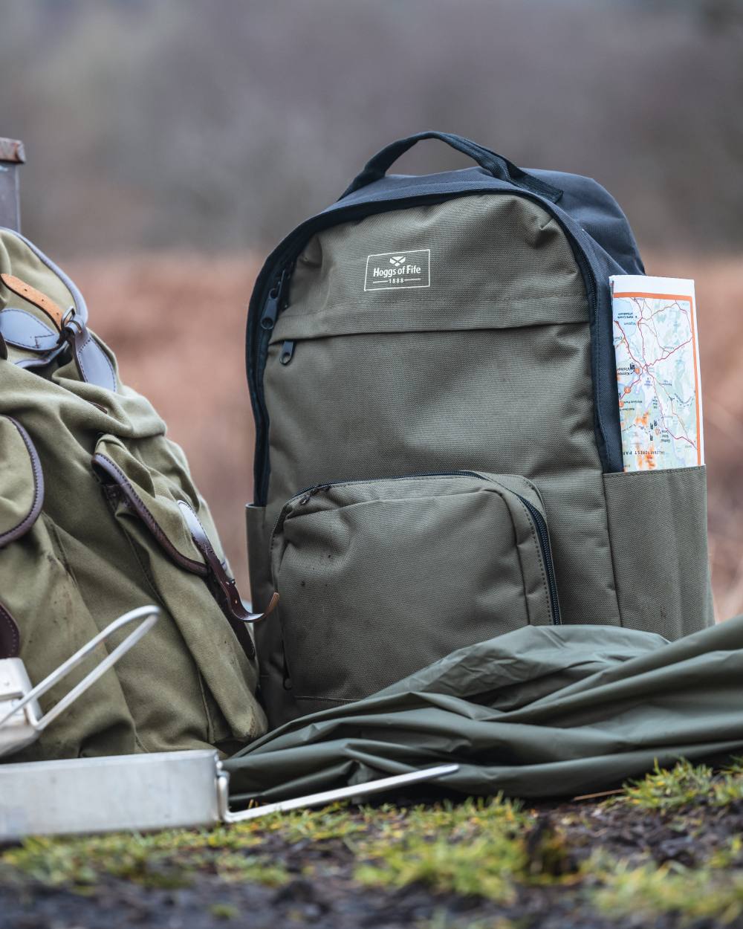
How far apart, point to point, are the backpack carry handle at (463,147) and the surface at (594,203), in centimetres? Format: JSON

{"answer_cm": 12.8}

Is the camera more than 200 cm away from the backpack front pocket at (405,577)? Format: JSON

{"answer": false}

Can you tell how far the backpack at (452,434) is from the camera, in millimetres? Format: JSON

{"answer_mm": 1331}

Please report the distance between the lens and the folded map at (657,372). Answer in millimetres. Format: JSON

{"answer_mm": 1338}

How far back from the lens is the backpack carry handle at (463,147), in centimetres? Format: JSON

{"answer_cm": 141.5}

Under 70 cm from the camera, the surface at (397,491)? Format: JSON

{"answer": false}

